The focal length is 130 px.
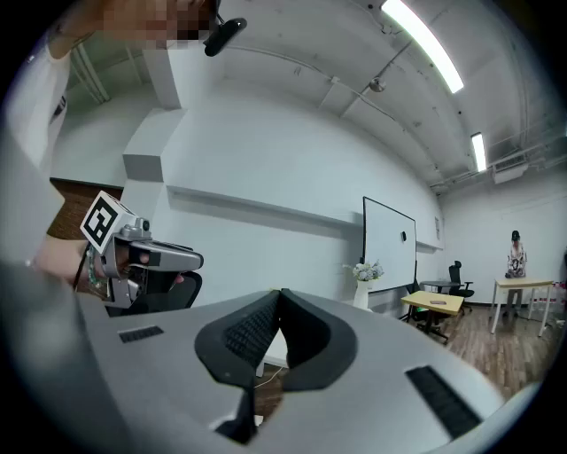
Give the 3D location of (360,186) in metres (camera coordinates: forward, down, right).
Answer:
(1.472, -0.467, 0.924)

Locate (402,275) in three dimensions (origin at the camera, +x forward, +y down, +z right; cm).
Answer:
(130.7, 63.9, 149.9)

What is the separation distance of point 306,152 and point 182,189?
121.5 cm

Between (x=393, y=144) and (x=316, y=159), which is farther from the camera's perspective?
(x=393, y=144)

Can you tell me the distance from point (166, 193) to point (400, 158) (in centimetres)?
380.7

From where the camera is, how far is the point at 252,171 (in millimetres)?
1067

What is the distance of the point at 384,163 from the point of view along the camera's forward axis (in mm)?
1811

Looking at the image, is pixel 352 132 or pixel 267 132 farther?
pixel 352 132

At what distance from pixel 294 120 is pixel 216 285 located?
1898 mm

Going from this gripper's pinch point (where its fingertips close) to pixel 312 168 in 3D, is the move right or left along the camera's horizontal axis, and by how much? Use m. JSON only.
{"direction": "right", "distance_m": 0.288}

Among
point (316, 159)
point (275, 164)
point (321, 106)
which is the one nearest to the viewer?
point (275, 164)

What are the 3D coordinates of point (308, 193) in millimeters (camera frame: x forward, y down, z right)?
(1205, -288, 226)

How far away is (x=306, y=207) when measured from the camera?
1.17 meters

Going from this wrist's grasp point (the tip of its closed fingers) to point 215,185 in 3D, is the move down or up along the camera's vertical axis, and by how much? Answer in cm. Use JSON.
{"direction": "up", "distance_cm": 35.9}

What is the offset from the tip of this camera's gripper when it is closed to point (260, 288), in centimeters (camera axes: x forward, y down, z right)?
(99.1, 50.5, -20.6)

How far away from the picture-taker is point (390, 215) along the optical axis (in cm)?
134.8

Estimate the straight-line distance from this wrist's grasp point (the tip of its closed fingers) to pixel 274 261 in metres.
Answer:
1.10

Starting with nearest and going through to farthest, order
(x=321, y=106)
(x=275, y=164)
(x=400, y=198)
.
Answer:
(x=275, y=164) → (x=321, y=106) → (x=400, y=198)

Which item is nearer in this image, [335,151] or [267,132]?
[267,132]

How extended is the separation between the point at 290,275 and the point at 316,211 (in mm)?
640

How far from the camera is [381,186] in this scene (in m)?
1.65

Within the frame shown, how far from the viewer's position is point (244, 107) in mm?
1163

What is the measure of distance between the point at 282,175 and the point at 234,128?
0.68 m

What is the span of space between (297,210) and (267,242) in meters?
0.39

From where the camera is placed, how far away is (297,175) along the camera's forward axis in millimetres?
1202

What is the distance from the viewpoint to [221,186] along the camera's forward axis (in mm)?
969

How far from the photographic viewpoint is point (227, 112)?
1087 millimetres
